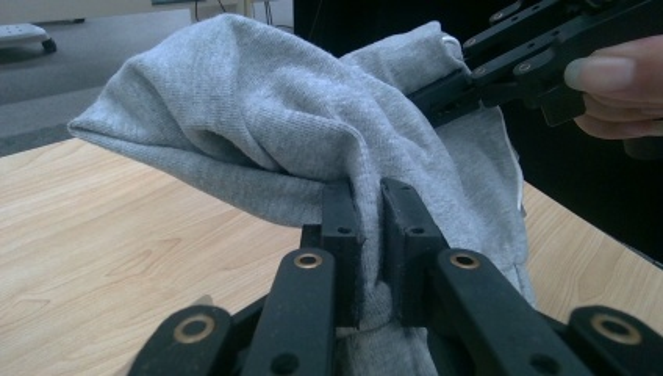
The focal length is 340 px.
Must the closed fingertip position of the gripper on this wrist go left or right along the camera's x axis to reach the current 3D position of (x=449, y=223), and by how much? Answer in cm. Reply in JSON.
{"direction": "right", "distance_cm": 3.4}

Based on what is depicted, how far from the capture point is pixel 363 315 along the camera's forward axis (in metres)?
0.088

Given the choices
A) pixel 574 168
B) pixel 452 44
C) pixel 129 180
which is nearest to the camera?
pixel 452 44

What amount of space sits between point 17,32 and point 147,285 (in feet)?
5.828

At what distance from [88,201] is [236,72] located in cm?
29.1

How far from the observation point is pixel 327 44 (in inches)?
55.00

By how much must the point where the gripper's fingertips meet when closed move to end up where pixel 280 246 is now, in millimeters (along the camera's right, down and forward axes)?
(-58, 47, 203)

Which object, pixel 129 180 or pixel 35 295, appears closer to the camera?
pixel 35 295

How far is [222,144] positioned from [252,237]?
219 millimetres

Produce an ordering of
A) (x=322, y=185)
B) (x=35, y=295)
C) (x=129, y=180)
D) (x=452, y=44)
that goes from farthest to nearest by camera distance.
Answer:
(x=129, y=180) > (x=35, y=295) > (x=452, y=44) > (x=322, y=185)

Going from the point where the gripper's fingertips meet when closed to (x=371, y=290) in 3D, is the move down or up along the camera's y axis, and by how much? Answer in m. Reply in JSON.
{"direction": "down", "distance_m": 0.019}

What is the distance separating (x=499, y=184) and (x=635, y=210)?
857 millimetres

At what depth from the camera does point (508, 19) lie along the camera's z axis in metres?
0.187

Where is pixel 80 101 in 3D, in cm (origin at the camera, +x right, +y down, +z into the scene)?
(-99.2, -34.1, 132.5)

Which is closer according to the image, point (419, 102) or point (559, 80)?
point (559, 80)

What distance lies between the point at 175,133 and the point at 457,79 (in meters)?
0.134

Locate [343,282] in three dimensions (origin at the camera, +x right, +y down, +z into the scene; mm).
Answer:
(3, 22, 80)

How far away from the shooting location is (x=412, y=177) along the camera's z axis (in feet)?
0.381

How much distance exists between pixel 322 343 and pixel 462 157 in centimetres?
17.0

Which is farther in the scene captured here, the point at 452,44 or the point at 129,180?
the point at 129,180

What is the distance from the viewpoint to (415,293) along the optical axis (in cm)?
8.1

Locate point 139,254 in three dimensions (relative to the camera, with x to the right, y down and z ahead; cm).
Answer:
(-16.5, 5.7, 28.9)

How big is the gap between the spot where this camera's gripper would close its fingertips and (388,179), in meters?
0.014

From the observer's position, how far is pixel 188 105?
0.327ft

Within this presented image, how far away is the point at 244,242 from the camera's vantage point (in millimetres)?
314

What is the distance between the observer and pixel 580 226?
0.401 m

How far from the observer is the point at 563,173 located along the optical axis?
0.861 metres
